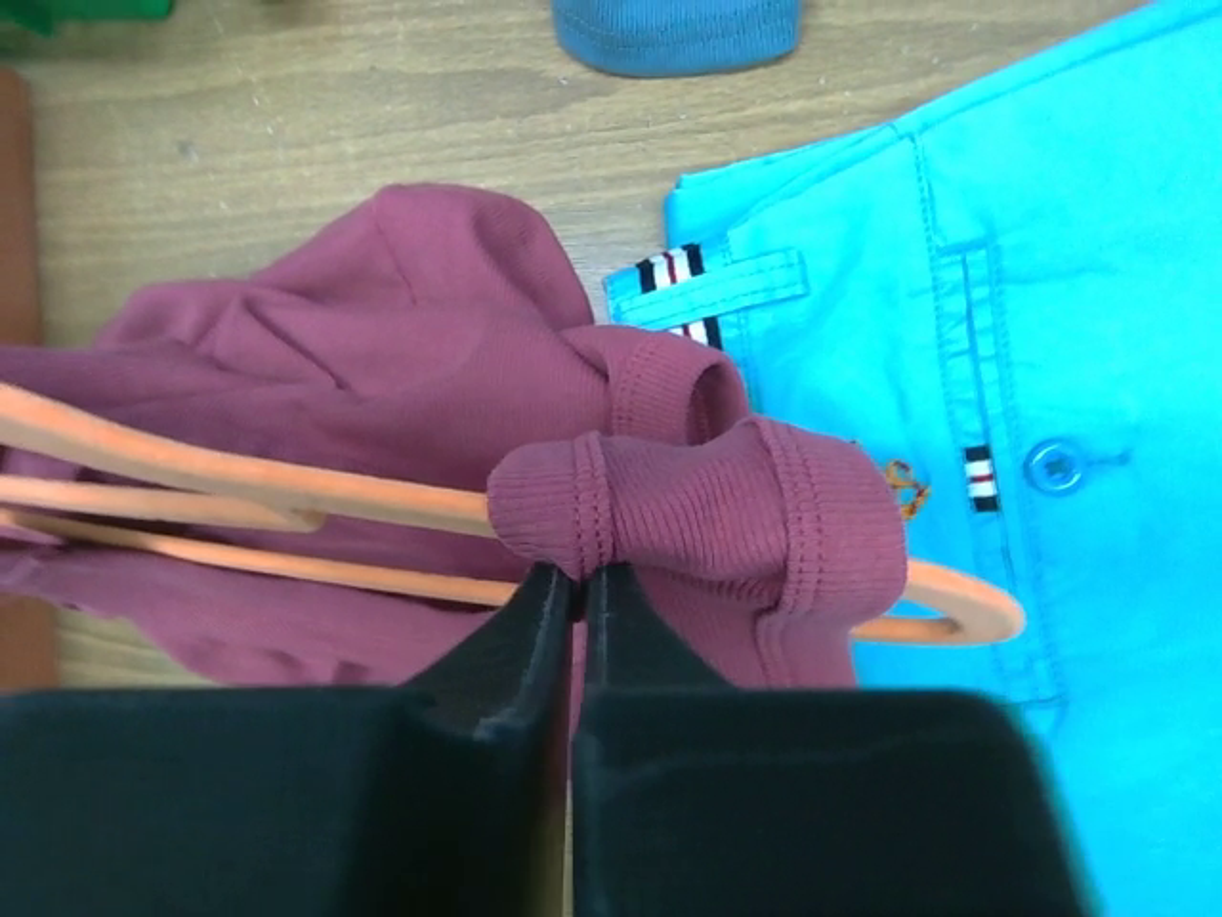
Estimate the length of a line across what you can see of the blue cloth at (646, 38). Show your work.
Actual span ≈ 7.9 cm
Edges: (558, 38), (797, 38)
Apparent span = 797 − 558 = 239 px
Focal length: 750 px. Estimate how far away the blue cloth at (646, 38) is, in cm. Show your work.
Distance = focal length × actual span / apparent span = 750 × 7.9 / 239 = 24.8 cm
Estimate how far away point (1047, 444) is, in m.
0.21
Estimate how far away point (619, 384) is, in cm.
19.1
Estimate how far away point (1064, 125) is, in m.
0.19
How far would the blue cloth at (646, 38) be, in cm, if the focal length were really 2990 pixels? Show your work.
Distance = focal length × actual span / apparent span = 2990 × 7.9 / 239 = 98.8 cm
